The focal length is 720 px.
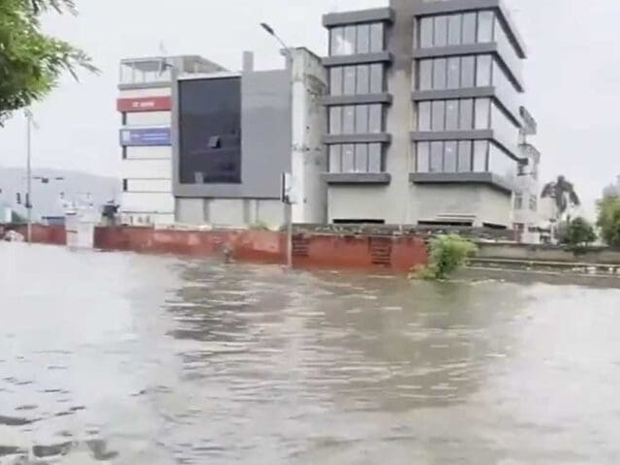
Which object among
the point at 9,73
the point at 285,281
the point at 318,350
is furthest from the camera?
the point at 285,281

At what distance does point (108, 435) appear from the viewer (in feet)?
19.7

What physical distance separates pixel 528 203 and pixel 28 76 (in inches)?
2869

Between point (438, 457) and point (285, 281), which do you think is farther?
point (285, 281)

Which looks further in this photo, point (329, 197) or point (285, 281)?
point (329, 197)

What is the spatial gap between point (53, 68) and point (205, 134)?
56497 millimetres

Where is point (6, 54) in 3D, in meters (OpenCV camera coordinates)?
(-1.41, -0.83, 3.38)

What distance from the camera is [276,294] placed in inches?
758

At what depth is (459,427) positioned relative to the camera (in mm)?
6424

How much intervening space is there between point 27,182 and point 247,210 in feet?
77.0

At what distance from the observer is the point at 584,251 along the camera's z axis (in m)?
28.8

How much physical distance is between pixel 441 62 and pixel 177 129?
23.9 m

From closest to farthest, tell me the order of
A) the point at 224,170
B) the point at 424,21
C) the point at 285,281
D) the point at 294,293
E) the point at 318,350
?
the point at 318,350
the point at 294,293
the point at 285,281
the point at 424,21
the point at 224,170

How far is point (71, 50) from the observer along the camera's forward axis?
3.76 m

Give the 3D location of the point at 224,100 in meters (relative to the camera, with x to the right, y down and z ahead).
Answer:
(-7.01, -10.82, 58.86)

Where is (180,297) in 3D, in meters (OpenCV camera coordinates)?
(-3.16, 1.60, 17.62)

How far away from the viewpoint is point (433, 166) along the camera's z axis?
48021 millimetres

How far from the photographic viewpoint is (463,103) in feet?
154

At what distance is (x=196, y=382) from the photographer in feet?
26.8

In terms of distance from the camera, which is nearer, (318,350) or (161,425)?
(161,425)

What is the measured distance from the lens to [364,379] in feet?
27.9

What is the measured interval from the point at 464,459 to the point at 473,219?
42.2m

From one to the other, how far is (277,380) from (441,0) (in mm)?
44109
